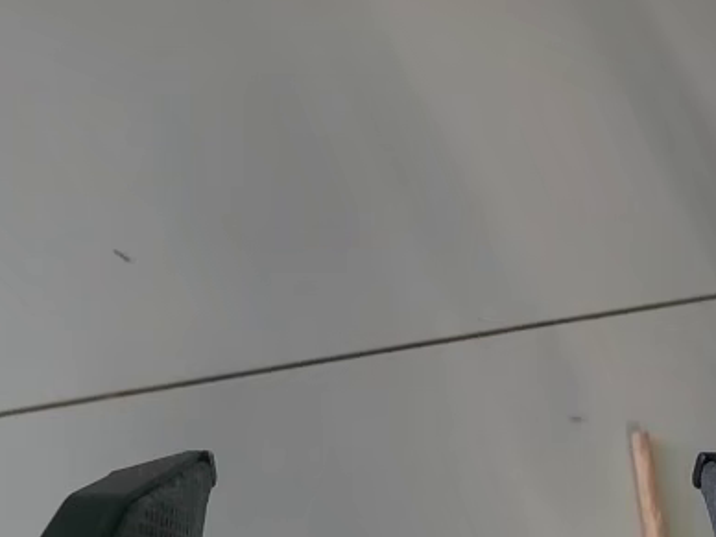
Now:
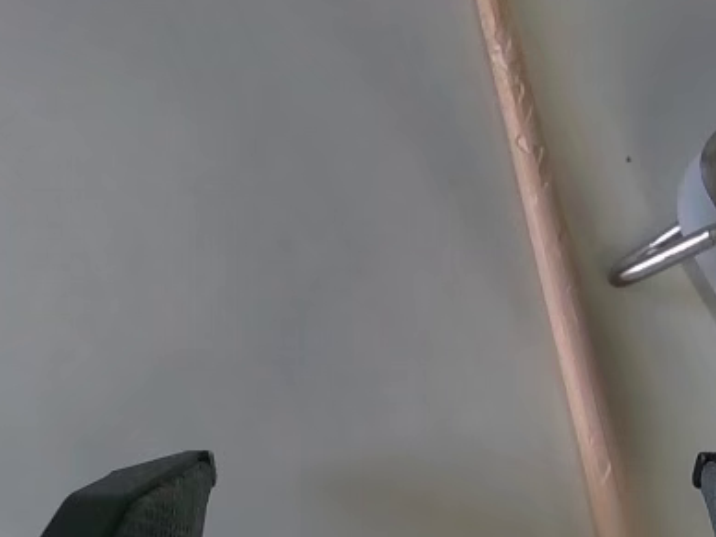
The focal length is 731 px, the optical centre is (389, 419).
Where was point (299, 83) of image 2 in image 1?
[490, 484]
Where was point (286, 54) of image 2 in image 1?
[483, 462]
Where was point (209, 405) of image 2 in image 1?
out of view
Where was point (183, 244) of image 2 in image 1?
out of view
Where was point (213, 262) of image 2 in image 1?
out of view
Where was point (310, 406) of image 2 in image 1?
out of view
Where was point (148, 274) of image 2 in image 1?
out of view
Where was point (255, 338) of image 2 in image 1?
out of view
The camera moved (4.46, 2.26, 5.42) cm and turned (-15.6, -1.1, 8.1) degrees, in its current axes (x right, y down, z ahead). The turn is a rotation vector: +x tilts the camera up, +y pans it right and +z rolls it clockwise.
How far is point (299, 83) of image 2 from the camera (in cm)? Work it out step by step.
Match in image 1: (490, 484)
Lens distortion: small
Corrected for the turn = (490, 484) rotated by (15.6, 1.1, -8.1) degrees = (500, 267)
Parallax in x = 500 - 299 = 201 px
Pixels from centre = 500 - 389 = 111 px
Depth = (focal length × move right - pixels from centre × move ahead) / parallax = (731 × 4.46 - 111 × 5.42) / 201 = (3260.26 - 601.62) / 201 = 2658.64 / 201 = 13.2 cm
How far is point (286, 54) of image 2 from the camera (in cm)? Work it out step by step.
Match in image 1: (483, 462)
Lens distortion: small
Corrected for the turn = (483, 462) rotated by (15.6, 1.1, -8.1) degrees = (491, 246)
Parallax in x = 491 - 286 = 205 px
Pixels from centre = 491 - 389 = 102 px
Depth = (focal length × move right - pixels from centre × move ahead) / parallax = (731 × 4.46 - 102 × 5.42) / 205 = (3260.26 - 552.84) / 205 = 2707.42 / 205 = 13.2 cm
